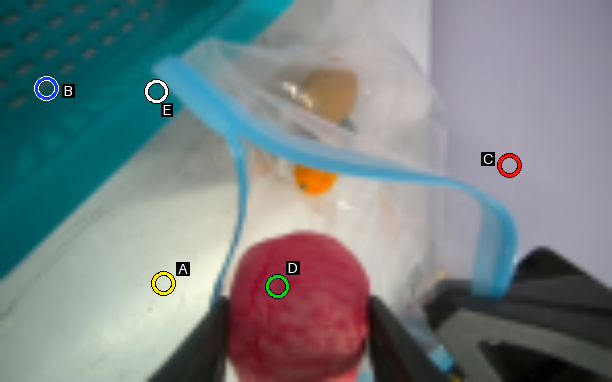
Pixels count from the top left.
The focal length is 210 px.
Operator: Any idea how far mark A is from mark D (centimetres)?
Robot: About 15.1 cm.
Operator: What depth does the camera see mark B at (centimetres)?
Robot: About 12.8 cm.
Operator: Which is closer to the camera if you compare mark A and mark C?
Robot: Mark A.
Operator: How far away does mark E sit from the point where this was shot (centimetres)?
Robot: About 7.9 cm.
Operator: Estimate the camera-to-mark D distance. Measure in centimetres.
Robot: About 7.9 cm.
